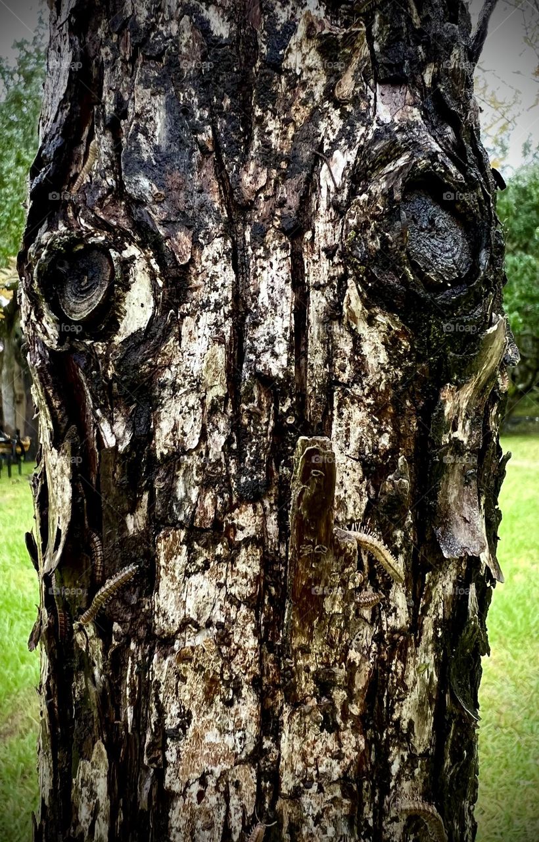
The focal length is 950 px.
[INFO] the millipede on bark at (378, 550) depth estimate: 49.7 cm
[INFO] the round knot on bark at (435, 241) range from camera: 49.2 cm
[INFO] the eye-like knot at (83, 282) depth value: 50.0 cm
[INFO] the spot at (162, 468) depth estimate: 50.5 cm
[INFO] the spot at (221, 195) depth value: 49.5 cm
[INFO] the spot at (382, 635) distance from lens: 51.1 cm
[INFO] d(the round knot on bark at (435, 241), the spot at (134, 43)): 18.8 cm
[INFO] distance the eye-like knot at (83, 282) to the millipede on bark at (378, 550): 20.9 cm
